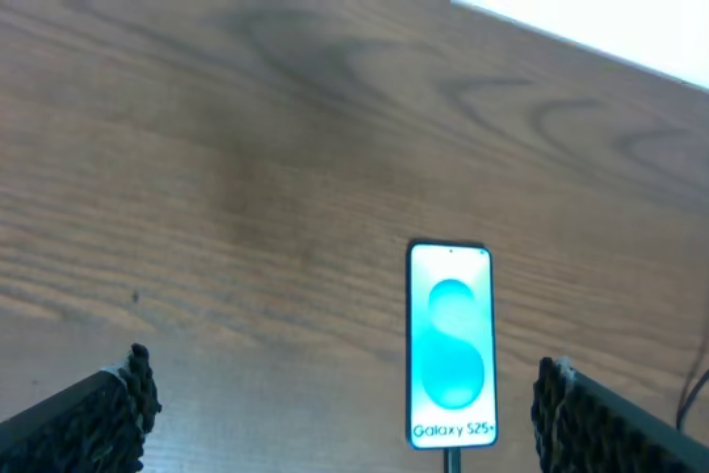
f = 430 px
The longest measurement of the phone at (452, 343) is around 0.157 meters.
